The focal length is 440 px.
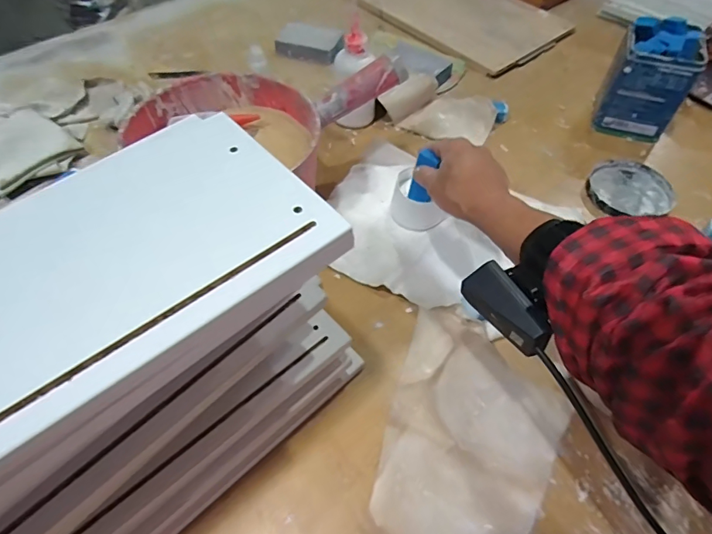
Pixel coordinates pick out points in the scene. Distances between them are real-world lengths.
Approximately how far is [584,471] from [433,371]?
145 millimetres

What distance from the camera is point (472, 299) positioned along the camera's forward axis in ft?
1.093

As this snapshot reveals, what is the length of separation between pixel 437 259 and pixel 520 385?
158 millimetres

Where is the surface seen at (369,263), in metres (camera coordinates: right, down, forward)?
(0.014, -0.004, 0.481)

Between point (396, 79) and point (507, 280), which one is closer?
point (507, 280)

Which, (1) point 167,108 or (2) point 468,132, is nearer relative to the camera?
(1) point 167,108

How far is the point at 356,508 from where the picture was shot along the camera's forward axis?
0.348 meters

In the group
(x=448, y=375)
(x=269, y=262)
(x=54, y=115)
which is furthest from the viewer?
(x=54, y=115)

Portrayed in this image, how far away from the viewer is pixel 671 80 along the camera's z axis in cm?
53.8

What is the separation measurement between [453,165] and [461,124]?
263 millimetres

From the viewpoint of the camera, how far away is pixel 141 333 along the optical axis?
19.8 cm

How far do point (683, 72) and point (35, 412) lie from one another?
2.285ft

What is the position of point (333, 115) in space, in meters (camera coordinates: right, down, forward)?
(-0.025, -0.167, 0.480)

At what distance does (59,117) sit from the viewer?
1.974ft

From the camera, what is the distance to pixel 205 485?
0.342 meters

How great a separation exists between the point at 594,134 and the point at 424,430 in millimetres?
498

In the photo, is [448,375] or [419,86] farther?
[419,86]

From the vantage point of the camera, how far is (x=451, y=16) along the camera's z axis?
2.586ft

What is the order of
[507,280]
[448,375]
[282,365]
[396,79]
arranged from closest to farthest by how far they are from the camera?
[507,280], [282,365], [448,375], [396,79]

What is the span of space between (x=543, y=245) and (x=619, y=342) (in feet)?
0.286

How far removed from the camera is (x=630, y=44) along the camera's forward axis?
1.787 feet

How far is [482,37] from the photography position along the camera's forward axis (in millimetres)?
745

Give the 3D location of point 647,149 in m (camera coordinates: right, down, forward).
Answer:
(0.398, -0.161, 0.598)
